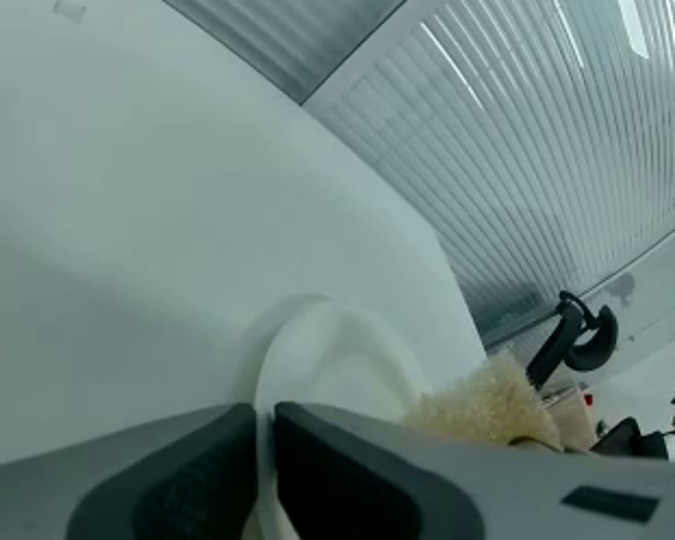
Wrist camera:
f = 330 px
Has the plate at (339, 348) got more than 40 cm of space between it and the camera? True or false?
false
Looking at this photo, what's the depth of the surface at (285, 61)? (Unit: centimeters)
37.5
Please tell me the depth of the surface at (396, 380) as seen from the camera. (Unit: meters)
0.193
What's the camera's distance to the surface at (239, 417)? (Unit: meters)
0.097
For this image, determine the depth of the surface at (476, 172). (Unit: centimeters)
57.8
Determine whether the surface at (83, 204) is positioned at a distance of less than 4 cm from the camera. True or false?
false
